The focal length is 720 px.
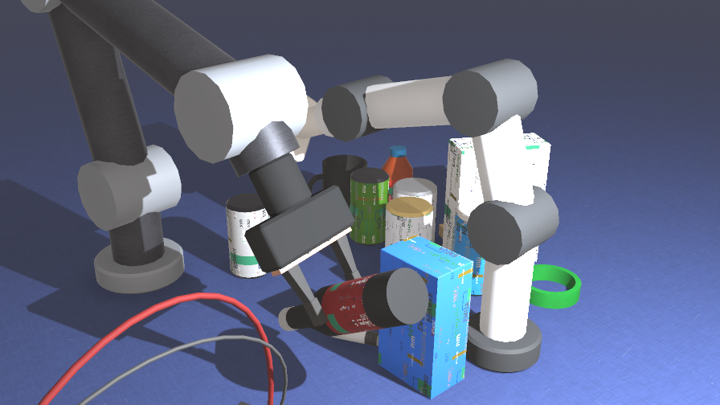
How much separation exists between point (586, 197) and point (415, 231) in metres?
0.50

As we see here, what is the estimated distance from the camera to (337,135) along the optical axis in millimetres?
1014

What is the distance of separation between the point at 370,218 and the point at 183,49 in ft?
1.60

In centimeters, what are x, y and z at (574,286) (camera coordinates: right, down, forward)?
(31.9, 12.5, 108.0)

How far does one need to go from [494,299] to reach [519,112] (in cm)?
23.6

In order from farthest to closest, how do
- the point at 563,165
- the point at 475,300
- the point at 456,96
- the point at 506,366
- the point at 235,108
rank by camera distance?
the point at 563,165 → the point at 475,300 → the point at 506,366 → the point at 456,96 → the point at 235,108

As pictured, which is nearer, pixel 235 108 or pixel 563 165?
pixel 235 108

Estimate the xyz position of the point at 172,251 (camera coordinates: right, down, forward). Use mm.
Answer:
(-298, 77, 1149)

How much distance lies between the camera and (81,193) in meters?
1.08

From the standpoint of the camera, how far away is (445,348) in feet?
2.83

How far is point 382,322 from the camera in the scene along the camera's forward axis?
0.77 metres

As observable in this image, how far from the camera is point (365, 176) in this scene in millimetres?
1214

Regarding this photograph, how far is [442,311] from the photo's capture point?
83.4 centimetres

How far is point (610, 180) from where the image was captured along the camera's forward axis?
5.031ft

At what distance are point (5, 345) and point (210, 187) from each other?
1.904 ft

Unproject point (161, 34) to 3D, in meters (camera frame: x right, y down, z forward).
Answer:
(-0.235, -0.200, 0.860)

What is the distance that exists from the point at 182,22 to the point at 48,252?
0.54 metres

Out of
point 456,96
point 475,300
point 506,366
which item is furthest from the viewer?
point 475,300

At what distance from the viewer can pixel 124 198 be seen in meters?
1.03

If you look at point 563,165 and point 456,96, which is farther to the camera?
point 563,165

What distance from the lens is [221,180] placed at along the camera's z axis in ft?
4.97

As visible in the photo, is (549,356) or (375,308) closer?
(375,308)

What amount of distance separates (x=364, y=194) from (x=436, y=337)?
1.343ft
